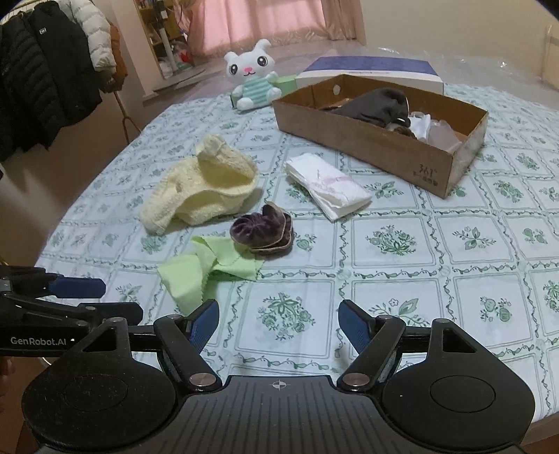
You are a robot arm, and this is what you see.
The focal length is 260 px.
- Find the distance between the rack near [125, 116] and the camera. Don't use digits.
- One hundred thirty-five centimetres
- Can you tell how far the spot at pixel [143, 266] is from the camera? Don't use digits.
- Thirty-one centimetres
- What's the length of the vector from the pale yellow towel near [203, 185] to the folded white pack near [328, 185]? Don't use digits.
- Sixteen centimetres
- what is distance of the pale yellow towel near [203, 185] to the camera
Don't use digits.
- Thirty-three centimetres
